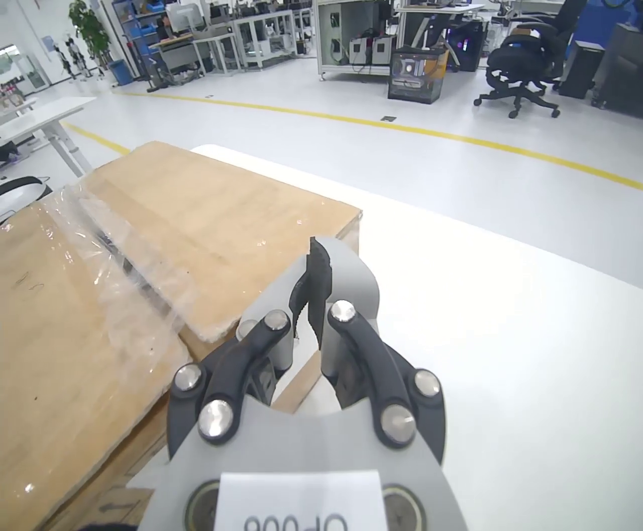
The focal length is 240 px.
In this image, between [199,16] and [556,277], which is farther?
[199,16]

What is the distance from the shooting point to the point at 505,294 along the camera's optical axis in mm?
278

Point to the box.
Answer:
(149,243)

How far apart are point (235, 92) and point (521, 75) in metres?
3.26

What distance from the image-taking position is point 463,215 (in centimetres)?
123.4

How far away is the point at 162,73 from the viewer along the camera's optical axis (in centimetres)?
399.9

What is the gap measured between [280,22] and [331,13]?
2177 mm

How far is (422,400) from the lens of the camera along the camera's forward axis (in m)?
0.07

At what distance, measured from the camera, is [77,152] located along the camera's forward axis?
149.2 cm

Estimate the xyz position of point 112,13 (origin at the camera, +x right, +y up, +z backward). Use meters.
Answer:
(-3.541, 4.510, -3.838)

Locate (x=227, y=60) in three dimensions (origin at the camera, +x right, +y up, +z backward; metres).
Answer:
(-1.470, 3.647, -4.186)

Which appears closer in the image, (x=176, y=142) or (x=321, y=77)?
(x=176, y=142)

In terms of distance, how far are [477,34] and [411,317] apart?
13.950 ft

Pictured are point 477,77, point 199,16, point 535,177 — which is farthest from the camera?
point 199,16

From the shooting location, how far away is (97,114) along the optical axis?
3.52 metres

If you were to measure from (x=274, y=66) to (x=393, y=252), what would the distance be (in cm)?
504.4

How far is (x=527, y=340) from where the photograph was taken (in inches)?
9.47

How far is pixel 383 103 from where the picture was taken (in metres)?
2.36
